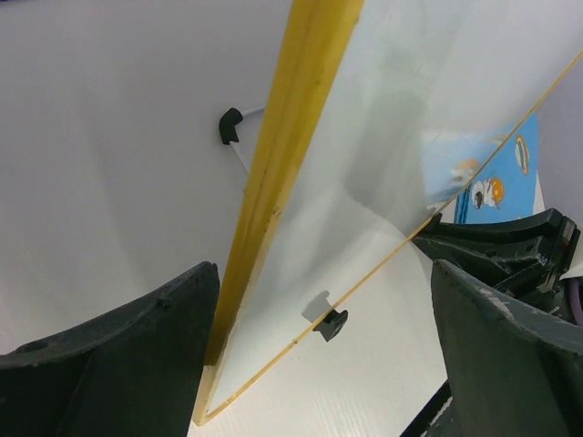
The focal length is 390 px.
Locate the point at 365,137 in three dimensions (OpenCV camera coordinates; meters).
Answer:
(0.021, -0.022, 0.106)

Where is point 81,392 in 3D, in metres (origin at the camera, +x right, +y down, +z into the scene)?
(-0.035, 0.029, 0.069)

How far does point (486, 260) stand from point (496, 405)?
0.252 meters

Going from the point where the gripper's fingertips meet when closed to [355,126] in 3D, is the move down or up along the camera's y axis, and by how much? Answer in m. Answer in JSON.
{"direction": "up", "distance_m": 0.042}

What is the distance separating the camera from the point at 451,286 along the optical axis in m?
0.118

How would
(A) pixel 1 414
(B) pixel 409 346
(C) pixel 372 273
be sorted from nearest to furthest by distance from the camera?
(A) pixel 1 414, (C) pixel 372 273, (B) pixel 409 346

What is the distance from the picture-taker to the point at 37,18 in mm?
208

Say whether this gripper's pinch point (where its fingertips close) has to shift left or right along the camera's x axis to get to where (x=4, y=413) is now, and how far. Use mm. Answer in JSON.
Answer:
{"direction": "left", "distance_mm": 50}

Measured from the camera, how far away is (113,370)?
0.256ft

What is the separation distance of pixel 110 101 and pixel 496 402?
0.752 feet

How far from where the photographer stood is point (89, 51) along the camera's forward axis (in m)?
0.221

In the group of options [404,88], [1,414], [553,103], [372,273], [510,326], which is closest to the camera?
[1,414]

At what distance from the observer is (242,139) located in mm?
275

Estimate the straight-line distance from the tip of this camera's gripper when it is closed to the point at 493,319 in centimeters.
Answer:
7.1

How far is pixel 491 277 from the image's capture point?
315mm

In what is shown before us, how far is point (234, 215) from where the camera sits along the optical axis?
0.267 m

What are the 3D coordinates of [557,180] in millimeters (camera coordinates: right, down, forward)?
(478, -68, 660)

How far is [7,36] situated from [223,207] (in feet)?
0.447

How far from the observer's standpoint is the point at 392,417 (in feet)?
1.151

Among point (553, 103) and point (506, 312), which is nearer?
point (506, 312)

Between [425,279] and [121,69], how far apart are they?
323mm

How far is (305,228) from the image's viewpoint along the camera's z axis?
122 millimetres

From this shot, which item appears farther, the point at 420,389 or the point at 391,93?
the point at 420,389

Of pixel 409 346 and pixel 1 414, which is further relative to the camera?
pixel 409 346

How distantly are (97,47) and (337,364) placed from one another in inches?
10.64

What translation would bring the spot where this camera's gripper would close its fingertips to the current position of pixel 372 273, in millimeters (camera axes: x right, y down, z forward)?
(60, 30, 196)
